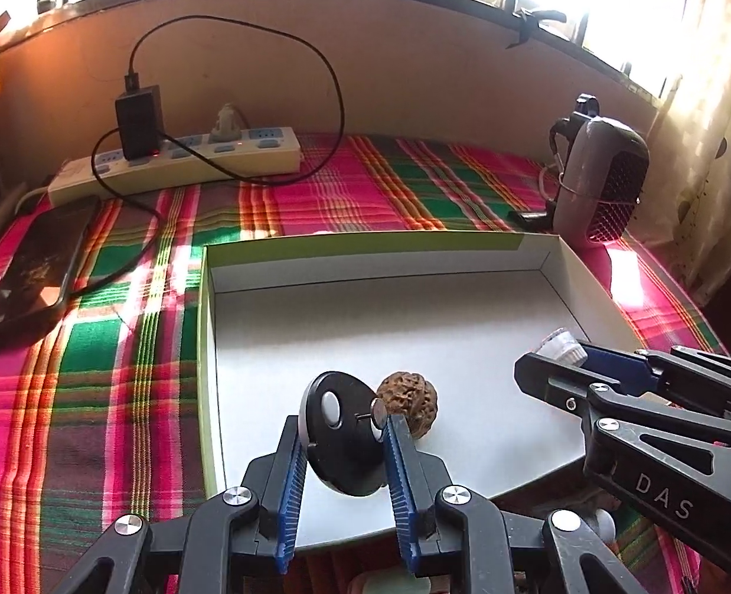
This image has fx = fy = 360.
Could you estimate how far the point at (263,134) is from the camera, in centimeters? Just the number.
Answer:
33.3
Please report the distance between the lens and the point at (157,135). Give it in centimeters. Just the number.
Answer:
27.8
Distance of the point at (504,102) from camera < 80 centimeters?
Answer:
Yes
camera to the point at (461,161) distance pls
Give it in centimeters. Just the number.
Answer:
42.8
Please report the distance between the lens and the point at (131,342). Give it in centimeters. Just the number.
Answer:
16.5
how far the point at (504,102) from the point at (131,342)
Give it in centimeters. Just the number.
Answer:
52.3
